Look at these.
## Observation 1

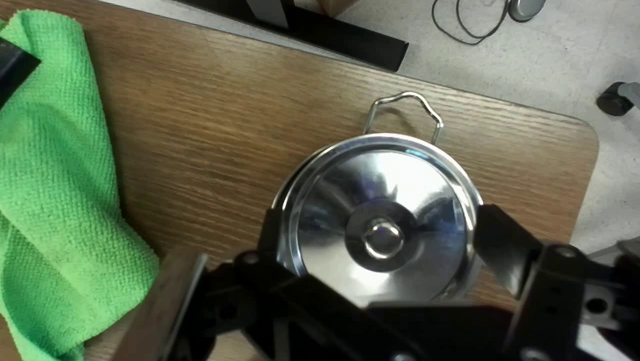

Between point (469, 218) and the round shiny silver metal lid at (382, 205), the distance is 4.2cm.
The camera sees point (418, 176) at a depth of 17.8cm.
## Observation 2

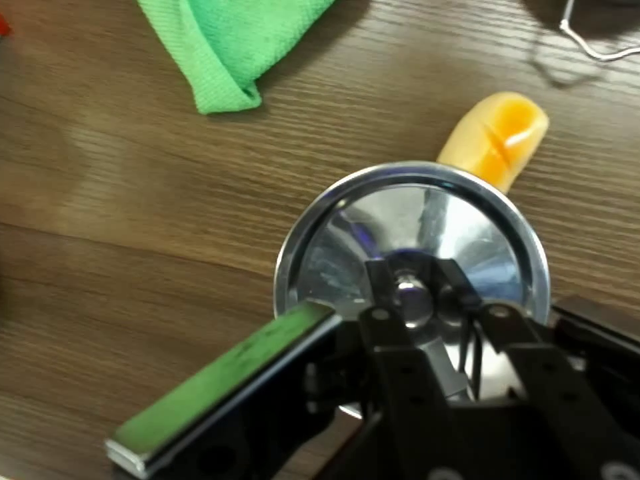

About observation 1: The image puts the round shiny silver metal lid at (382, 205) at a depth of 18.3cm.
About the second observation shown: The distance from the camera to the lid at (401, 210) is 17.7cm.
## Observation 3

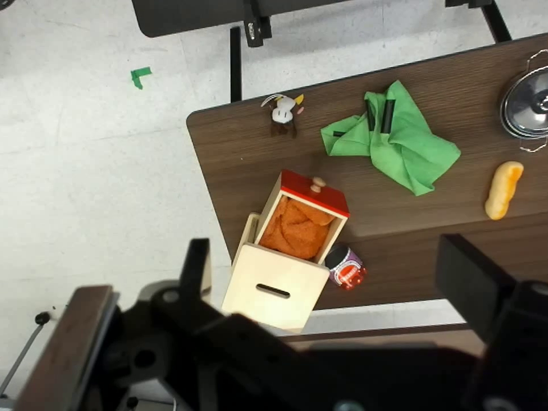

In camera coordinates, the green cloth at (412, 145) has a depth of 63.5cm.
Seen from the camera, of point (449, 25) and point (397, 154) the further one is point (449, 25).
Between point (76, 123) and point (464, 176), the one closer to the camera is point (464, 176).
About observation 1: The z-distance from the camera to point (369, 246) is 18.6cm.
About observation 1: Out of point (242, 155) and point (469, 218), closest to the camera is point (469, 218).
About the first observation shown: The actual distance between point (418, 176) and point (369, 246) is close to 4.3cm.
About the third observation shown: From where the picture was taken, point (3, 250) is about 185.1cm away.
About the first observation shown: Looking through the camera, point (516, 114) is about 20.1cm away.
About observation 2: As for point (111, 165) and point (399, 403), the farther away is point (111, 165).
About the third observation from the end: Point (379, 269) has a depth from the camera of 18.6cm.
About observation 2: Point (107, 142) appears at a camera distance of 26.3cm.
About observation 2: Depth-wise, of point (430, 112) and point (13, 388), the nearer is point (430, 112).
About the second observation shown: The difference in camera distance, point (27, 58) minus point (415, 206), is 9.1cm.
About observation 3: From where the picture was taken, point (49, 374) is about 8.0cm away.
